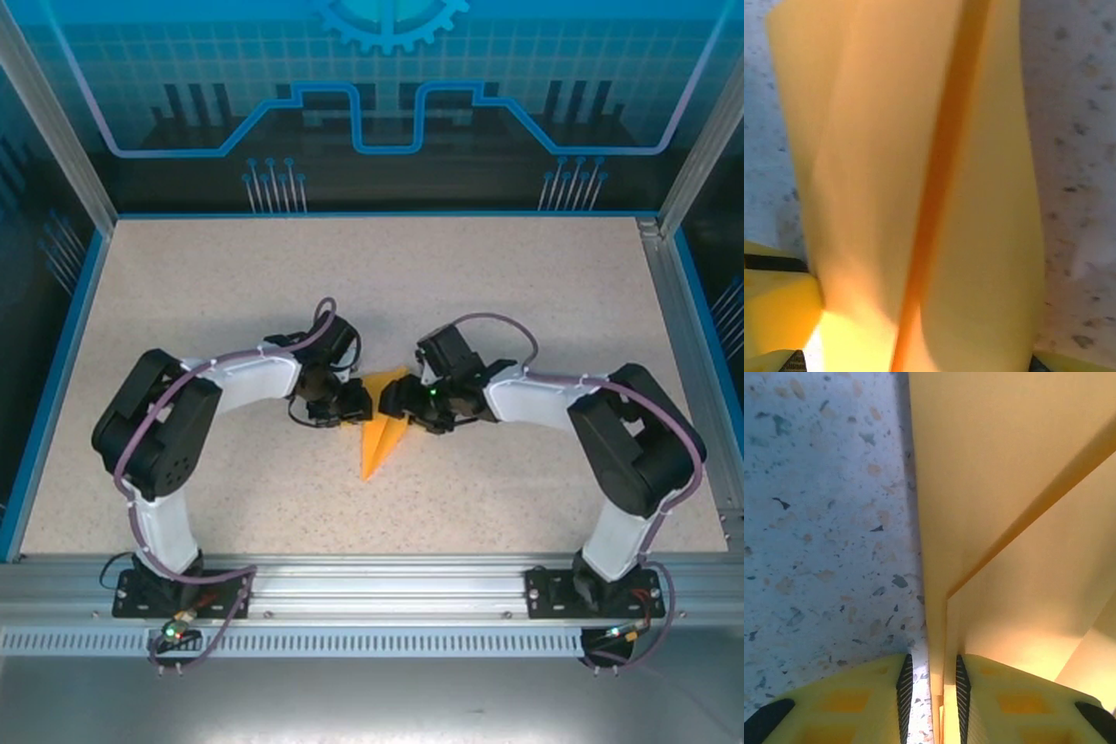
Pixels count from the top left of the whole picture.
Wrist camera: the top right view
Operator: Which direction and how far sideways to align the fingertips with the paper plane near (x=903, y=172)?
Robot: Left 0.002 m
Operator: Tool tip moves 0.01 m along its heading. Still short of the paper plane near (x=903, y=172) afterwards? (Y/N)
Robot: Y
